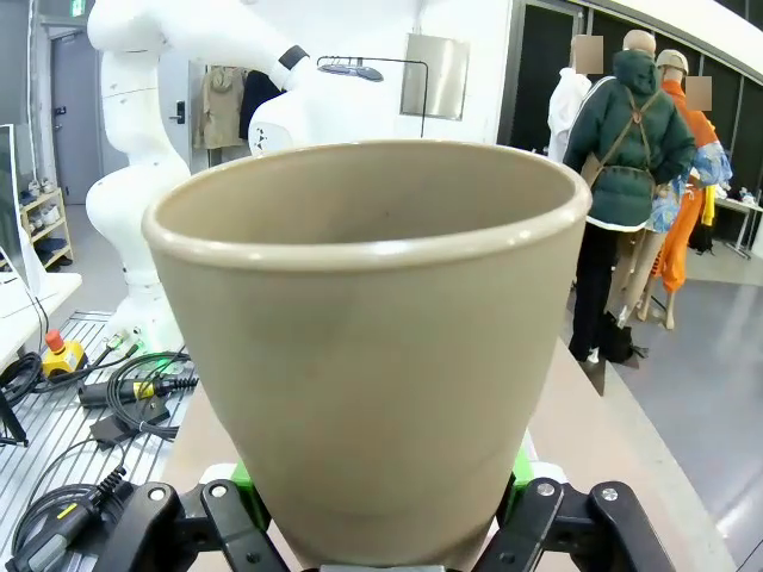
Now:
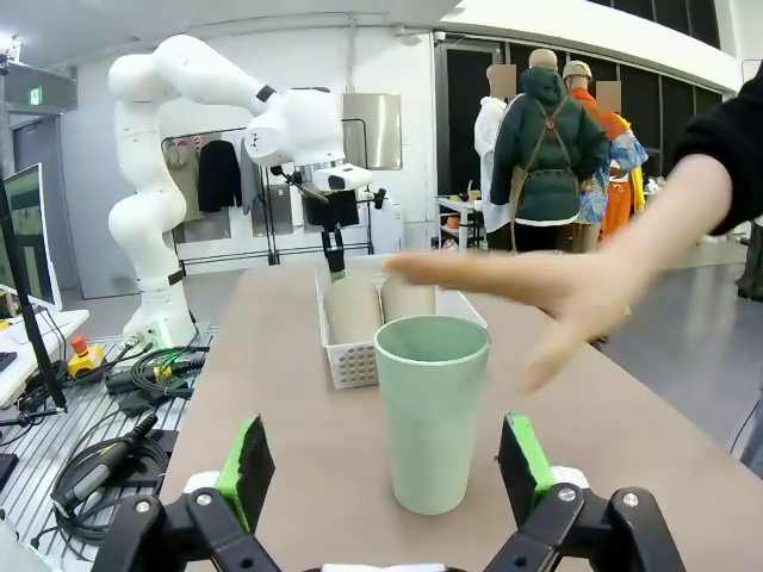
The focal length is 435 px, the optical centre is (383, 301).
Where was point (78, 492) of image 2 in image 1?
[33, 567]
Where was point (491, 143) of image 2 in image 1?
[567, 122]
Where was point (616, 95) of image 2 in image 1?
[706, 95]
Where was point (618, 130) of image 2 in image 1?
[706, 138]
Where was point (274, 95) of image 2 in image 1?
[304, 62]
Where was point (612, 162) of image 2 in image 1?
[692, 170]
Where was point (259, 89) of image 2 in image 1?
[283, 52]
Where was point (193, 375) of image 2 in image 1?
[178, 397]
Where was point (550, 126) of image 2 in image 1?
[636, 121]
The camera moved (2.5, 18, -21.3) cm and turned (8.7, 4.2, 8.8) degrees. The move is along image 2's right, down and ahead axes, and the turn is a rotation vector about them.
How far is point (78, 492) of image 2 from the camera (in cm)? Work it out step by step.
Match in image 1: (33, 567)
Lens distortion: too large to triangulate
Depth ~ 46.3 cm
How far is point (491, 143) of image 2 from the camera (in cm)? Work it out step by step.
Match in image 1: (567, 122)
Lens distortion: too large to triangulate
Depth ~ 214.5 cm
